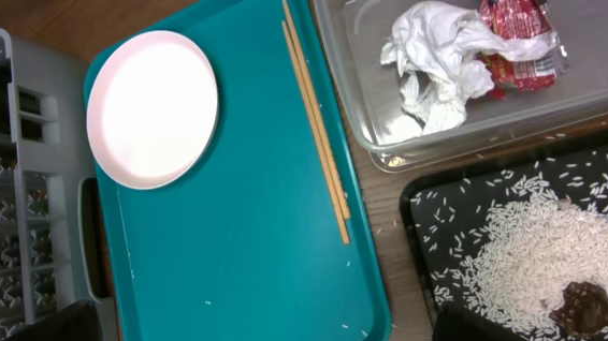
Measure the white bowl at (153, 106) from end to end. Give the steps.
Real span ≈ 18.7 cm
Edge pixels: (152, 32), (152, 188)
Span in pixels = 188 - 32 = 156 px
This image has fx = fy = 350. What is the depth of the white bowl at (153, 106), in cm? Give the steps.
Depth = focal length × real span / span in pixels = 350 × 18.7 / 156 = 42.0 cm
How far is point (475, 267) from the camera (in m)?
0.30
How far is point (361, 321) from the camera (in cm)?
33.0
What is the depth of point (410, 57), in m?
0.30
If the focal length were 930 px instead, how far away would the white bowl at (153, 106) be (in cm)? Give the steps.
Depth = focal length × real span / span in pixels = 930 × 18.7 / 156 = 111.5 cm
